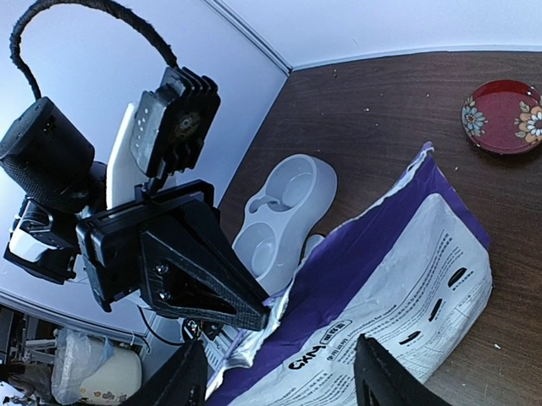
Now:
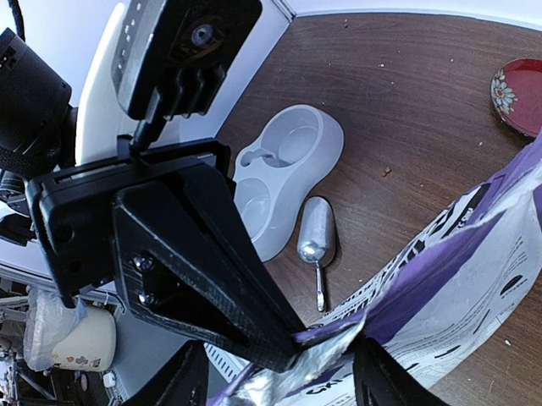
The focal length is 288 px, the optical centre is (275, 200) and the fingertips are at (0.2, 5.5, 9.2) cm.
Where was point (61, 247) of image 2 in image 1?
[108, 262]
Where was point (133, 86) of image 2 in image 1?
[148, 159]
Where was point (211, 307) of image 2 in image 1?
[209, 294]
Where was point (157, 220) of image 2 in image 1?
[171, 238]
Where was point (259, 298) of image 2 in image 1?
[239, 281]
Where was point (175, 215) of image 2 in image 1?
[182, 234]
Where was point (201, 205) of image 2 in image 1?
[198, 229]
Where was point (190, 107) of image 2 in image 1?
[183, 166]
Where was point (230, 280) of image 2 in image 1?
[219, 271]
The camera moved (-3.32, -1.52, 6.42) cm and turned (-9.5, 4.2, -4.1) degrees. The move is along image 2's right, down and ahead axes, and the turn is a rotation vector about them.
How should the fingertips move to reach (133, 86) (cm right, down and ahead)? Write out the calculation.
Same point in image 1: (148, 159)
Lens distortion: too large to triangulate
Estimated depth ~ 7.3 cm
Right of the camera ~ -4.2 cm
Down from the camera ~ -3.3 cm
From the fingertips = (right, down, depth) - fingertips = (-4.2, -3.3, 7.3) - (0.2, 5.5, 9.2) = (-4.4, -8.8, -1.9) cm
Between the fingers? no
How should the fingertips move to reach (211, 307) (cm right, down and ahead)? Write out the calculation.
Same point in image 1: (209, 294)
Lens distortion: small
Corrected for the turn = (209, 294) rotated by (9.5, -4.2, 4.1) degrees = (184, 239)
Disparity in y = 239 - 307 = -68 px
Pixels from centre = 239 - 200 = 39 px
Depth = (focal length * move down - pixels from centre * move ahead) / disparity = (288 * (-1.52) - 39 * 6.42) / (-68) = (-437.76 - 250.38) / (-68) = -688.14 / (-68) = 10.1 cm
Right of the camera ~ -2.4 cm
Down from the camera ~ 4.0 cm
From the fingertips = (right, down, depth) - fingertips = (-2.4, 4.0, 10.1) - (0.2, 5.5, 9.2) = (-2.6, -1.5, 0.9) cm
Between the fingers? maybe
